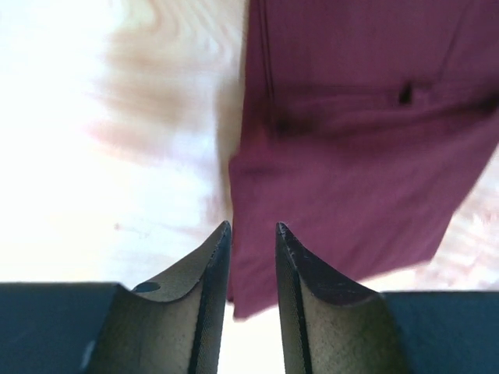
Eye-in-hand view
Euclidean distance, fingertips → the maroon cloth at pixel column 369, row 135?
13.2 centimetres
